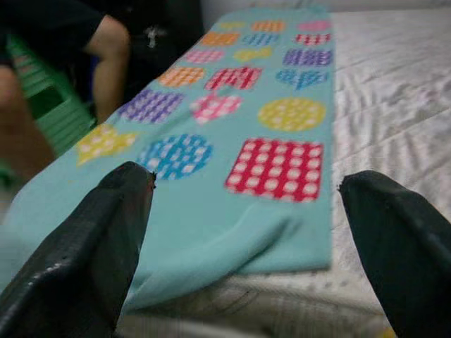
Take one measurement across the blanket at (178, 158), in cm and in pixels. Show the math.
True size ≈ 47.3 cm
Opposite edges: (58, 158), (332, 158)
Apparent size = 332 − 58 = 274 px
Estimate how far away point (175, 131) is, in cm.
55.7
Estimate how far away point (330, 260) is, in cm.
30.6
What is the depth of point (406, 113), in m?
0.541
